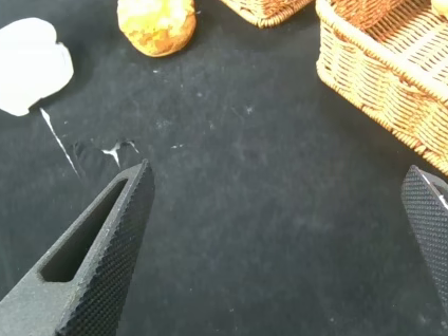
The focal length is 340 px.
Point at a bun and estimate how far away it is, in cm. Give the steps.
Location: (159, 23)
Opposite edges: (119, 28), (194, 28)
Size in pixels = 194 - 119 = 75 px
Real size ≈ 7.4 cm
Distance = focal length · real size / size in pixels = 340 · 7.4 / 75 = 33.5 cm
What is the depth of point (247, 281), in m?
0.245
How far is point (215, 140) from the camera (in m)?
0.304
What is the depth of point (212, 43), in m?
0.357
